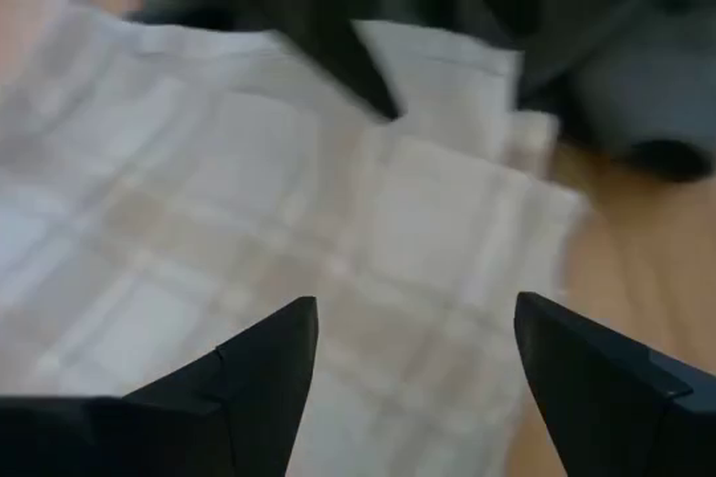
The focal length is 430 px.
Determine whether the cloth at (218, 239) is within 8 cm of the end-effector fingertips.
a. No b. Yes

a

